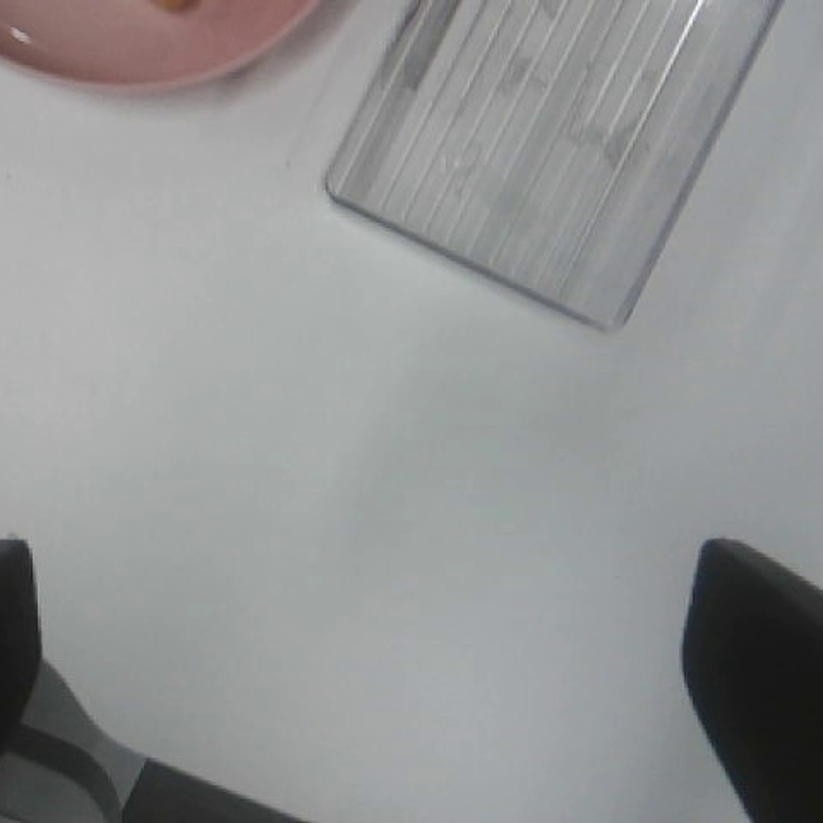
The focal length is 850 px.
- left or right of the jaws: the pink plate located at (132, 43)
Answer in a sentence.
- The pink plate located at (132, 43) is positioned to the gripper's left.
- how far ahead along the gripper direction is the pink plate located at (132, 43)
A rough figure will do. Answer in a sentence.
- To be level with the pink plate located at (132, 43), the gripper must still advance 28 centimetres.
